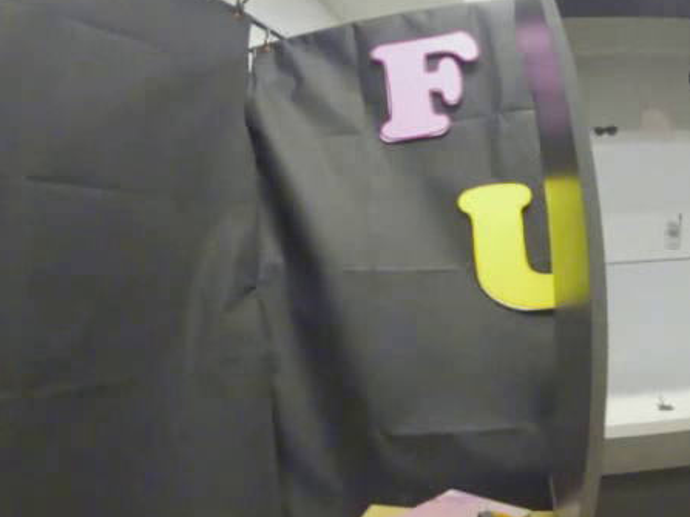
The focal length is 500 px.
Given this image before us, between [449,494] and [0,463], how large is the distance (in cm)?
78.8

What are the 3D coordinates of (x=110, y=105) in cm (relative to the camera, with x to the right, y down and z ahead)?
(-50.0, -37.2, 92.3)

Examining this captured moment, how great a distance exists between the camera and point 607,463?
0.653 metres

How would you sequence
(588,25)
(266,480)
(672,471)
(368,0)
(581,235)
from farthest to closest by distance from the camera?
(368,0) > (266,480) > (588,25) > (672,471) > (581,235)

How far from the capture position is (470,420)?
1.062m

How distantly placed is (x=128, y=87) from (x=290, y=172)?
1.636 ft

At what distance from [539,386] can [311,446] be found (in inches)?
23.11

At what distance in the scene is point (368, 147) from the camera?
1.306 metres

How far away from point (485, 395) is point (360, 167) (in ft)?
2.401

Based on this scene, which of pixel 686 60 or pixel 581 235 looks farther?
pixel 686 60

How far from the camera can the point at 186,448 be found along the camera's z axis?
37.13 inches

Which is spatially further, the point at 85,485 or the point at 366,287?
the point at 366,287

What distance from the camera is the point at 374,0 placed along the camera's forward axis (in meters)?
3.131

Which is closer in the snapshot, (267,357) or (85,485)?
(85,485)

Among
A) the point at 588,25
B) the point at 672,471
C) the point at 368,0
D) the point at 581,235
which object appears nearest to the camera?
the point at 581,235

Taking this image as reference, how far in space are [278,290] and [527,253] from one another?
2.058 feet

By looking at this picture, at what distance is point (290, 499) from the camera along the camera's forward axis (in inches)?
44.57

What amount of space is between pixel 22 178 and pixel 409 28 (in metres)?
1.164

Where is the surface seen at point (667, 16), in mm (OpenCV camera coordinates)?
(576, -496, 641)

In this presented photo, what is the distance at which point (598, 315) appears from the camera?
42.7cm

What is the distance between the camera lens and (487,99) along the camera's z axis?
123.1cm

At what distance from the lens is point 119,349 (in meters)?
0.864

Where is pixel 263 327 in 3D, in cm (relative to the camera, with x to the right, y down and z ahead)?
(-20.3, 19.5, 119.5)
